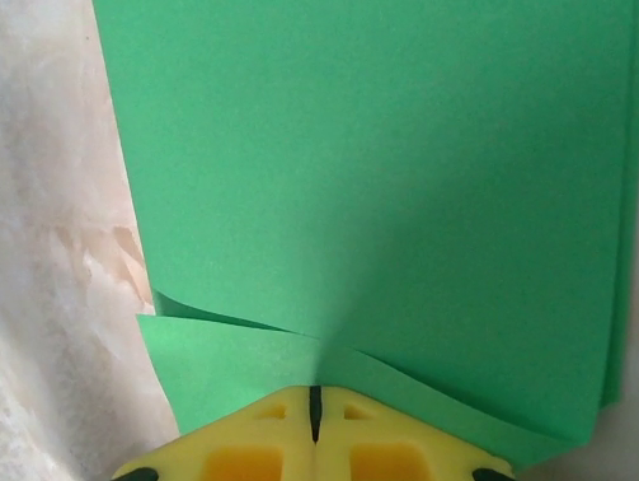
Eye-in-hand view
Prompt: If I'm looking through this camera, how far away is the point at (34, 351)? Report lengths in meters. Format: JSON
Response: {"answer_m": 0.198}

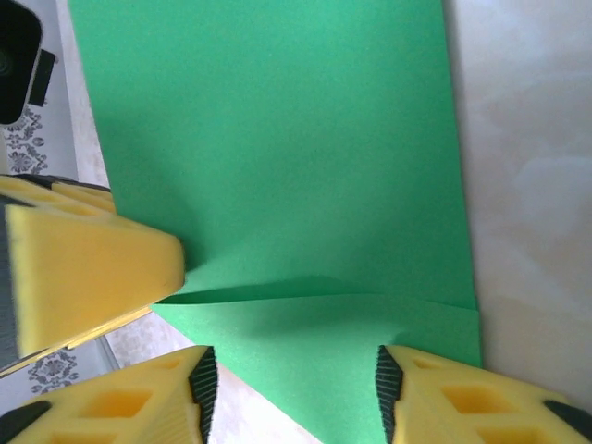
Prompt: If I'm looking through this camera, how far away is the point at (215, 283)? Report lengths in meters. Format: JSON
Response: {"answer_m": 0.120}

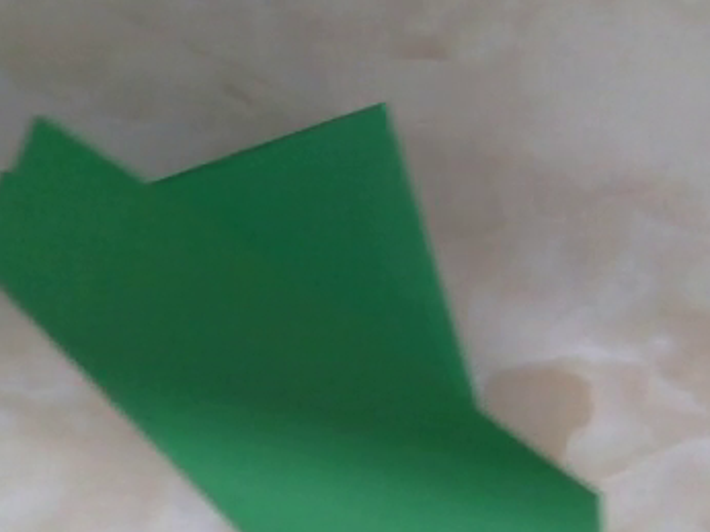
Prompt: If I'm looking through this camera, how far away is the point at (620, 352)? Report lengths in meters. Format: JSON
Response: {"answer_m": 0.172}

